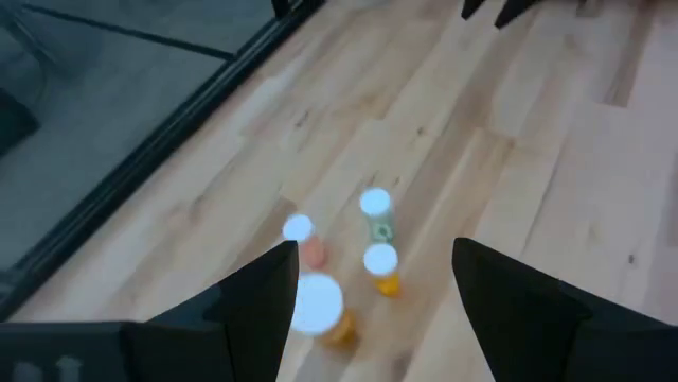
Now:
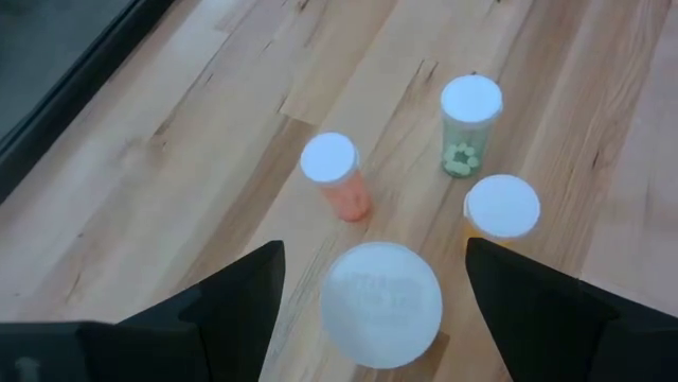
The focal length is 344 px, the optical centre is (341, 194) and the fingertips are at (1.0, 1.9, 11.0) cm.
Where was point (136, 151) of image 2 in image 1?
[181, 213]
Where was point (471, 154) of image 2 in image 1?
[388, 230]
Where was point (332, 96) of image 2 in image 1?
[310, 186]
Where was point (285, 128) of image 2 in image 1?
[279, 205]
